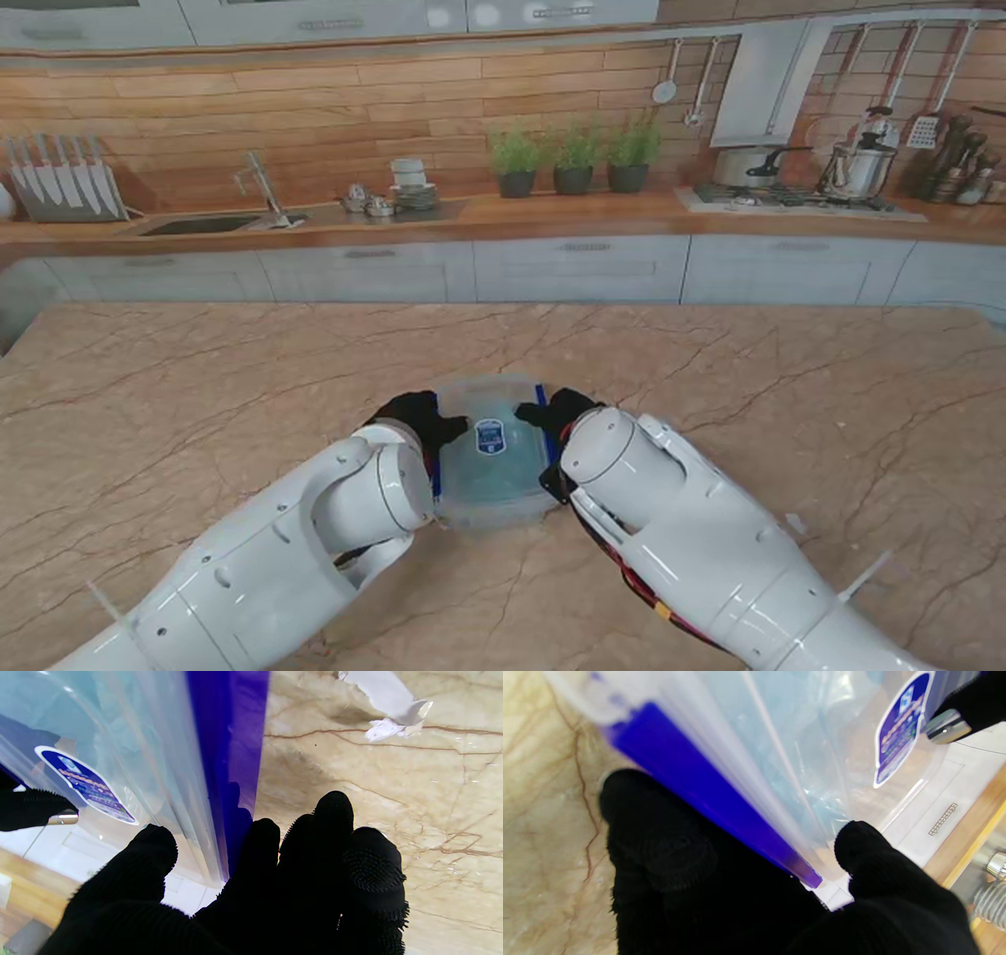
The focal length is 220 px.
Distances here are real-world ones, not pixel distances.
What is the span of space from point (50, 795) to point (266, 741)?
12.8 centimetres

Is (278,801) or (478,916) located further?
(478,916)

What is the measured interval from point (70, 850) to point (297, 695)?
1.669 ft

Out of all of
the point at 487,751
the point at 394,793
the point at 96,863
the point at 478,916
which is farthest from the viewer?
the point at 96,863

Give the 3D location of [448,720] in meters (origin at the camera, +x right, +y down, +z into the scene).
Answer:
(0.084, -0.039, 0.096)

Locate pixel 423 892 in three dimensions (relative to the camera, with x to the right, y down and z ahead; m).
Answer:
(0.170, 0.078, 0.216)

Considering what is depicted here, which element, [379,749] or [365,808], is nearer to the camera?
[379,749]

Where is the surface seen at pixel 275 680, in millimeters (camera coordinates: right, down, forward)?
(12, -64, 109)

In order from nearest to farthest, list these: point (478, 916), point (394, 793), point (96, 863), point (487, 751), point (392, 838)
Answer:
point (487, 751) → point (394, 793) → point (392, 838) → point (478, 916) → point (96, 863)

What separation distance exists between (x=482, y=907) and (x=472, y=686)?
218 millimetres

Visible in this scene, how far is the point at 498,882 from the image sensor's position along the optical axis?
0.539ft

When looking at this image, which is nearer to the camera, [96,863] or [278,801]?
[278,801]

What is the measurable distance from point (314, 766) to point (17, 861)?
22.12 inches

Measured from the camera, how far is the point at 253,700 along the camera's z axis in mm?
125

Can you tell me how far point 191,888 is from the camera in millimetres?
419

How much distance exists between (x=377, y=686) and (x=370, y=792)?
6.5 cm

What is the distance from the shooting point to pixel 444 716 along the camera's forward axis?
95 mm

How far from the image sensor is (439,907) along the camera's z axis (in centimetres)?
22.9

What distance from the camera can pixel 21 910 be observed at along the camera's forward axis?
360mm

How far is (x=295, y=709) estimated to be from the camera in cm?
11.6

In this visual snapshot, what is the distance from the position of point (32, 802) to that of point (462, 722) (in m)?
0.206

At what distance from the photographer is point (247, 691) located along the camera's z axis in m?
0.123

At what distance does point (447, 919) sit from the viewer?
24.3 centimetres
